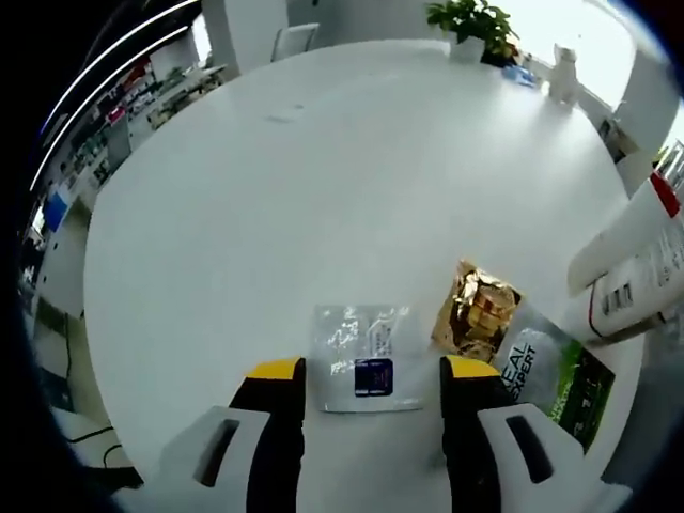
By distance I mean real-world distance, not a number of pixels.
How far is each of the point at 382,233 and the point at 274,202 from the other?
96 mm

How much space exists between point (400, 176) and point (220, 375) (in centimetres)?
20.9

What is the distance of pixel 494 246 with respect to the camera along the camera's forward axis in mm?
153

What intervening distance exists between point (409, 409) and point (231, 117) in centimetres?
46.4

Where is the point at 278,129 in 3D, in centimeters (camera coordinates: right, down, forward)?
(-10.9, -16.9, 23.9)

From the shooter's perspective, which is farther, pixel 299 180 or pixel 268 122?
pixel 268 122

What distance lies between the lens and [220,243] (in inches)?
6.31

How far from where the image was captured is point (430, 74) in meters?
0.368

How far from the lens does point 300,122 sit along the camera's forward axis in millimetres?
244

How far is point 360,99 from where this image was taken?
27.3 centimetres

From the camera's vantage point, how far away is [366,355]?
0.122 m

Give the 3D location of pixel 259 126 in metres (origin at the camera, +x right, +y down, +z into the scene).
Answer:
(-0.146, -0.189, 0.250)

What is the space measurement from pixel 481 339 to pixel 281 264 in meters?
0.141

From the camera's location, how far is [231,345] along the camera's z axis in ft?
0.405

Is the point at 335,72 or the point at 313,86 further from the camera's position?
the point at 335,72

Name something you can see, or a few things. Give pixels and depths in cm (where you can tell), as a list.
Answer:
- blue label (374, 377): 11.6 cm
- white tube (632, 268)
- green-black sachet (558, 376)
- white table (322, 182): 18.6 cm
- potted plant (471, 22)
- gold sachet (477, 309): 13.1 cm

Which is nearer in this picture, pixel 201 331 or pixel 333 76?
pixel 201 331

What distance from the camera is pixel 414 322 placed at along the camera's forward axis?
0.130m
